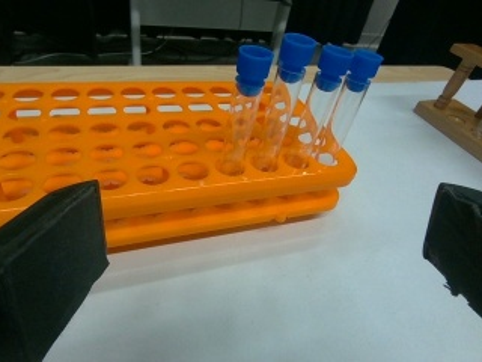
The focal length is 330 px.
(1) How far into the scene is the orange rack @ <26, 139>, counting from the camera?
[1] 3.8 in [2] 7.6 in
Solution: 2
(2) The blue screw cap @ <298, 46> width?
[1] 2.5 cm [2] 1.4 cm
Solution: 2
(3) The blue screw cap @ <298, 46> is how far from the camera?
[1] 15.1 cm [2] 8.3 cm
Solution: 1
